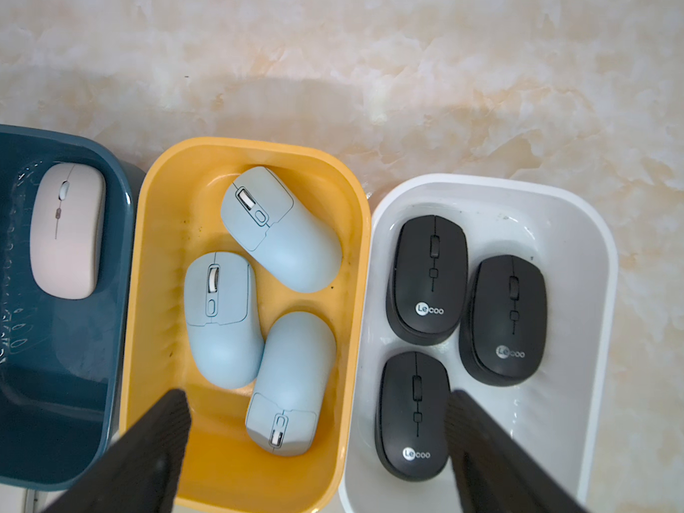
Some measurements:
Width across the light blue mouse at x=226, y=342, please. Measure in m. ~0.055 meters.
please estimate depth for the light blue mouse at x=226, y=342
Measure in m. ~0.257 meters.
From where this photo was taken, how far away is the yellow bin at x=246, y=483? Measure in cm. ~25.5 centimeters.
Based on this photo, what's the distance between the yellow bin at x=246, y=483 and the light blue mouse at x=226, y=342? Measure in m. ~0.101 meters.
